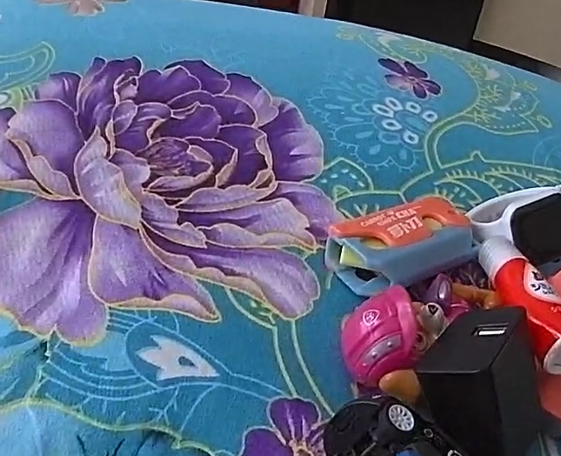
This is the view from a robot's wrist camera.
Query: Straight-line distance, point <115, 35> to point <162, 37>? Report lengths in cm.
Result: Around 3.4 centimeters.
Query: Report the depth value at point <524, 16>. Report lengths in cm.
Result: It's roughly 120.4 centimeters from the lens.
Query: So how far away from us is point <162, 37> in this picture? Report lengths in cm.
Result: The camera is 35.5 centimeters from point <162, 37>.
Query: Would point <19, 205> be more than 45 centimeters from the camera in this shot?
Result: no
Query: What's the depth to point <314, 117>? Report lengths in cm.
Result: Close to 31.1 centimeters.
Query: What is the depth value of point <170, 124>? Report lengths in cm.
Result: The depth is 28.8 centimeters.
Query: Length of the straight line joining point <170, 124> and point <200, 432>? Report lengths in cm.
Result: It's about 17.5 centimeters.
